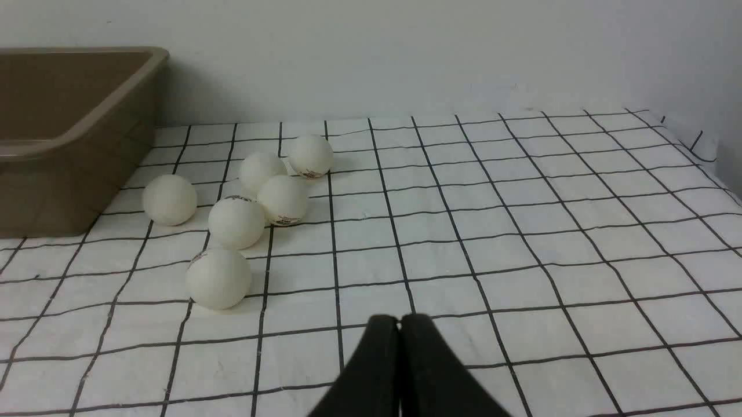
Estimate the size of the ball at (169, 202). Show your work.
True size ~ 4.0 cm
Edges: (169, 175), (169, 225)
Size in pixels = 225 - 175 = 50 px
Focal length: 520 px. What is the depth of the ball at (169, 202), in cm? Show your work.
Distance from the camera = focal length * true size / size in pixels = 520 * 4.0 / 50 = 41.6 cm
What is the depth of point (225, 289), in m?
0.324
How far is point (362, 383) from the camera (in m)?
0.085
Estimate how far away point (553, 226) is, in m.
0.406
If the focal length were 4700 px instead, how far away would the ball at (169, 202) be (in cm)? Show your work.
Distance from the camera = focal length * true size / size in pixels = 4700 * 4.0 / 50 = 376.0 cm
